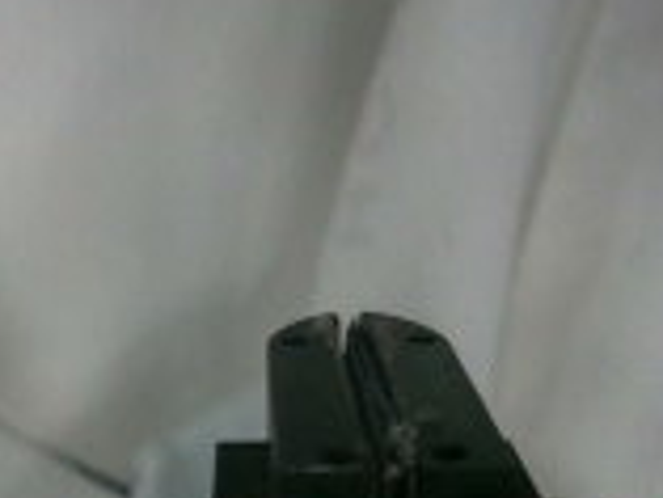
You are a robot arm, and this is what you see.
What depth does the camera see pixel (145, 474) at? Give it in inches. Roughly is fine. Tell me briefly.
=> Seen from the camera, pixel (145, 474) lies at a depth of 7 inches.
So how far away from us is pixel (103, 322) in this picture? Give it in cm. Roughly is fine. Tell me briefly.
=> In camera coordinates, pixel (103, 322) has a depth of 19 centimeters.
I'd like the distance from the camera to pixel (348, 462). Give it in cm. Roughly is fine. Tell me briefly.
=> From the lens, pixel (348, 462) is about 8 centimeters away.
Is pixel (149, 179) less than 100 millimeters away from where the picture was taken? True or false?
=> False.
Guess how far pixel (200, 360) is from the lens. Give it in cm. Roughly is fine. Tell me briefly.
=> Pixel (200, 360) appears at a camera distance of 20 centimeters.
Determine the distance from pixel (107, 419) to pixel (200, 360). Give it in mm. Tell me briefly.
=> The vector from pixel (107, 419) to pixel (200, 360) has a length of 24 millimeters.
